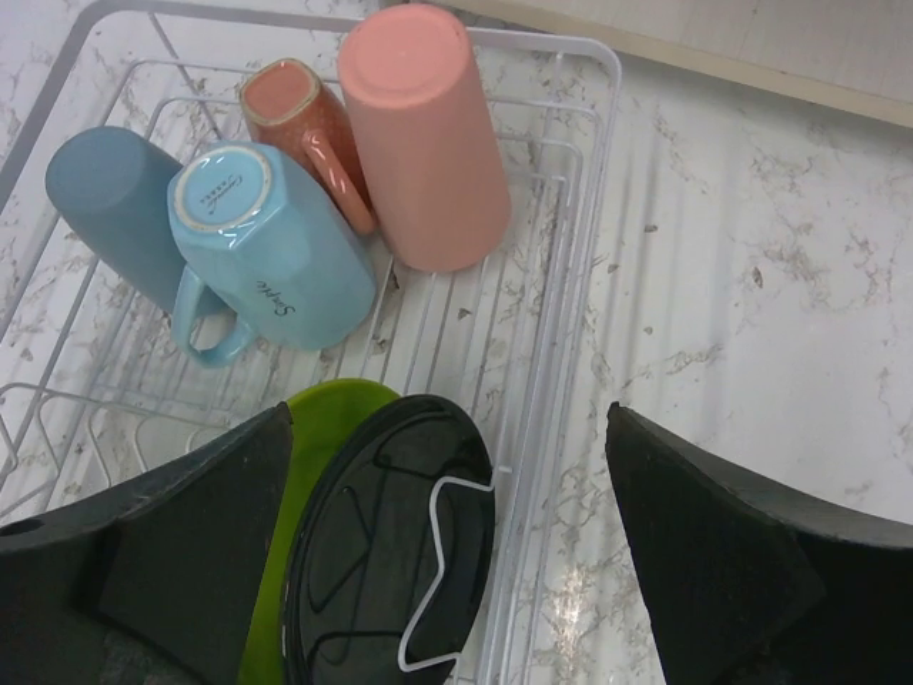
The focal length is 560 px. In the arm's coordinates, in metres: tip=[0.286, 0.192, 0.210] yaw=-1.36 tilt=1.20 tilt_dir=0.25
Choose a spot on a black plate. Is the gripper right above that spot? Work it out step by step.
Black plate: at (340, 617)
Going straight down, the gripper lands at: (477, 478)
Error right in the image: about -0.055 m
Error up in the image: about -0.061 m
Image right, in the arm's axes = (cos(yaw), sin(yaw)) = (cos(-1.36), sin(-1.36)) = (0.209, -0.978)
Image up, in the arm's axes = (-sin(yaw), cos(yaw)) = (0.978, 0.209)
Move = error right * image right + error up * image up = -0.055 * (0.209, -0.978) + (-0.061) * (0.978, 0.209) = (-0.071, 0.041) m
Target = tip + move = (0.286, 0.192) + (-0.071, 0.041) = (0.215, 0.233) m
Length of the move = sqrt((-0.071)^2 + 0.041^2) = 0.082 m
Lined up (within 0.02 m)? 0.082 >= 0.02, so no
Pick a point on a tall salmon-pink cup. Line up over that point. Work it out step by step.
Tall salmon-pink cup: at (414, 93)
Going straight down, the gripper lands at: (477, 478)
Error right in the image: about -0.018 m
Error up in the image: about 0.148 m
Image right, in the arm's axes = (cos(yaw), sin(yaw)) = (cos(-1.36), sin(-1.36)) = (0.209, -0.978)
Image up, in the arm's axes = (-sin(yaw), cos(yaw)) = (0.978, 0.209)
Move = error right * image right + error up * image up = -0.018 * (0.209, -0.978) + 0.148 * (0.978, 0.209) = (0.141, 0.049) m
Target = tip + move = (0.286, 0.192) + (0.141, 0.049) = (0.427, 0.241) m
Length of the move = sqrt(0.141^2 + 0.049^2) = 0.149 m
Lined up before moving (within 0.02 m)? 0.149 >= 0.02, so no
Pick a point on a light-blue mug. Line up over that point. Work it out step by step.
Light-blue mug: at (261, 236)
Going straight down, the gripper lands at: (477, 478)
Error right in the image: about -0.090 m
Error up in the image: about 0.097 m
Image right, in the arm's axes = (cos(yaw), sin(yaw)) = (cos(-1.36), sin(-1.36)) = (0.209, -0.978)
Image up, in the arm's axes = (-sin(yaw), cos(yaw)) = (0.978, 0.209)
Move = error right * image right + error up * image up = -0.090 * (0.209, -0.978) + 0.097 * (0.978, 0.209) = (0.076, 0.108) m
Target = tip + move = (0.286, 0.192) + (0.076, 0.108) = (0.362, 0.300) m
Length of the move = sqrt(0.076^2 + 0.108^2) = 0.132 m
Lined up before moving (within 0.02 m)? 0.132 >= 0.02, so no
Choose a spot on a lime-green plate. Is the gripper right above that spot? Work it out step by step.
Lime-green plate: at (334, 407)
Going straight down, the gripper lands at: (477, 478)
Error right in the image: about -0.062 m
Error up in the image: about 0.027 m
Image right, in the arm's axes = (cos(yaw), sin(yaw)) = (cos(-1.36), sin(-1.36)) = (0.209, -0.978)
Image up, in the arm's axes = (-sin(yaw), cos(yaw)) = (0.978, 0.209)
Move = error right * image right + error up * image up = -0.062 * (0.209, -0.978) + 0.027 * (0.978, 0.209) = (0.013, 0.066) m
Target = tip + move = (0.286, 0.192) + (0.013, 0.066) = (0.299, 0.258) m
Length of the move = sqrt(0.013^2 + 0.066^2) = 0.067 m
Lined up (within 0.02 m)? 0.067 >= 0.02, so no
